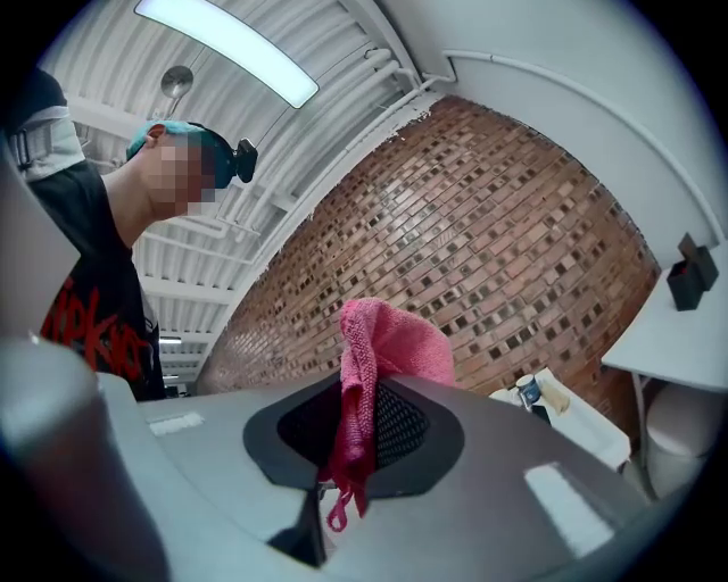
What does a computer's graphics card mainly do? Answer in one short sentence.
A graphics card mainly renders images and video for display on a screen.
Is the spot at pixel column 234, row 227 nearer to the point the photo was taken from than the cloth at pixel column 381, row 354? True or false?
false
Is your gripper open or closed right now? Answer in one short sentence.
My gripper appears to be closed around something.
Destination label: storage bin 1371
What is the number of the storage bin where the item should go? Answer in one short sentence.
The item should go in storage bin 1371.
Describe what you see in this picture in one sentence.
A pink cloth is in the gripper in a room with a brick wall and a white ceiling, while a person in a dark shirt and teal headwear stands on the left and white surfaces with items on them are on the right.
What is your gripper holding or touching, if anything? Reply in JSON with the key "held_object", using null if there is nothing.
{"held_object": "pink cloth"}
